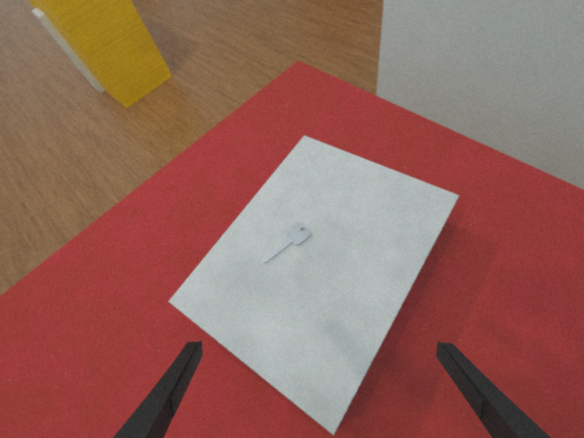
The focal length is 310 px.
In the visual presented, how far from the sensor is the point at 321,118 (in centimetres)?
45.8

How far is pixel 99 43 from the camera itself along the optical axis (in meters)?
1.327

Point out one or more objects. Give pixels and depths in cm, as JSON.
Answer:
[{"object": "key", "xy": [292, 237], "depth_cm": 30.4}, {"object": "box", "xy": [319, 282], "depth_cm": 28.1}]

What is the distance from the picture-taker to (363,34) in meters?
1.549

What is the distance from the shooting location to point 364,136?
0.428m

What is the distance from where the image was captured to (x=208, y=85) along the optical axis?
154.7cm

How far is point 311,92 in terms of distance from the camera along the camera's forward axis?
489 mm

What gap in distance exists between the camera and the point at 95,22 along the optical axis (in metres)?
1.276

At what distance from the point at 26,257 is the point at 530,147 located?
1.611 m

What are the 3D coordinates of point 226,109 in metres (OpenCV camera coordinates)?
(-0.297, -0.496, 1.433)

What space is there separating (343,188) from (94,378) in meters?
0.323

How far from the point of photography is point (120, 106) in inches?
62.14

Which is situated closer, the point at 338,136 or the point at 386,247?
the point at 386,247

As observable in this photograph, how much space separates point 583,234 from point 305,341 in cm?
30.1

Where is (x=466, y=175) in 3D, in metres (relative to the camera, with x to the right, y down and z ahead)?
(0.206, -0.051, 0.372)

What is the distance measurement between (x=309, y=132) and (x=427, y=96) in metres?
0.417

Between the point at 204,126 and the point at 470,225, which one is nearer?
the point at 470,225

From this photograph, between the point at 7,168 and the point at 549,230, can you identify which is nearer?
the point at 549,230
